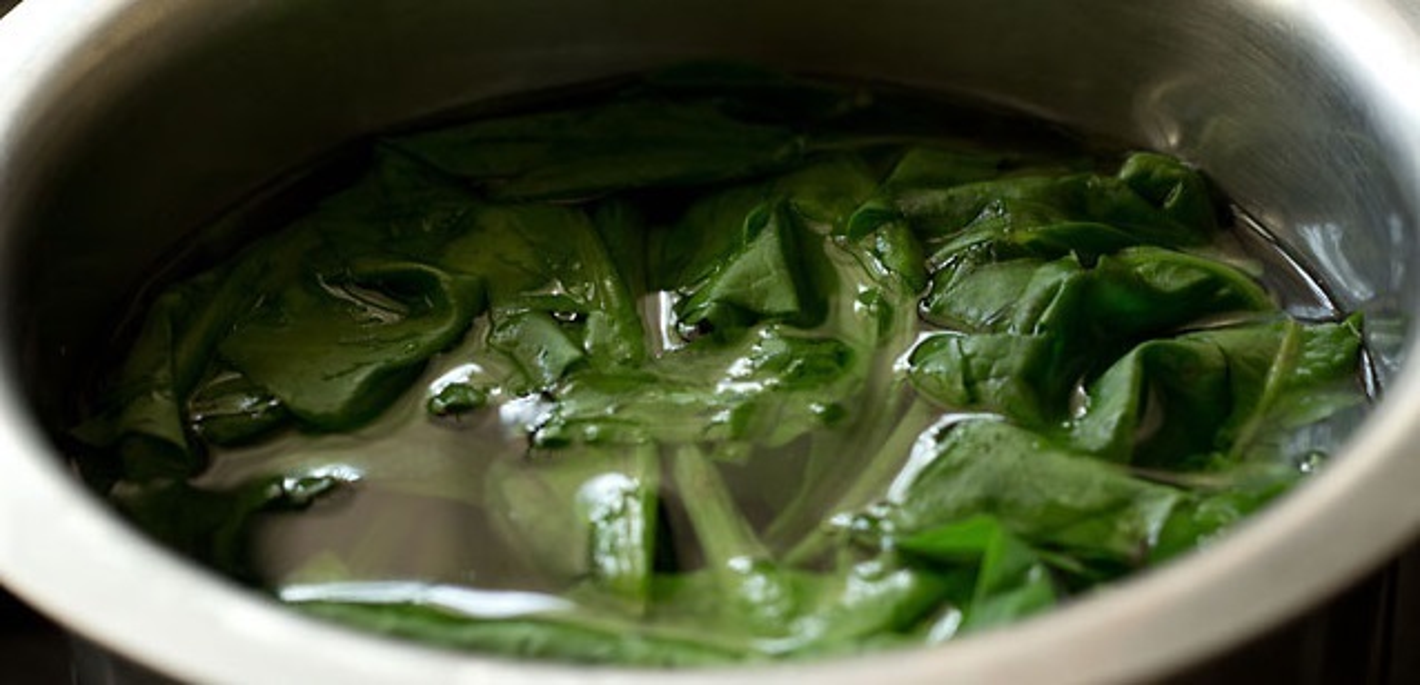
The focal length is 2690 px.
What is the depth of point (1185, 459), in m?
0.361
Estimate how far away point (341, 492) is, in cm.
36.5
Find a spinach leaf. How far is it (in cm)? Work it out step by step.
Position in the image: (602, 147)
Opposite edges: (388, 143), (797, 143)
Span in the image = 797 − 388 = 409 px
Real span ≈ 6.5 cm
Distance from the camera = focal length × real span / span in the image = 2690 × 6.5 / 409 = 42.8 cm
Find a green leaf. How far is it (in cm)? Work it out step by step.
Position in the image: (1031, 492)
Opposite edges: (909, 472), (1167, 519)
Span in the image = √((1167 − 909)² + (519 − 472)²) = 262 px
Real span ≈ 3.4 cm
Distance from the camera = focal length × real span / span in the image = 2690 × 3.4 / 262 = 34.9 cm
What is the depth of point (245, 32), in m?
0.414
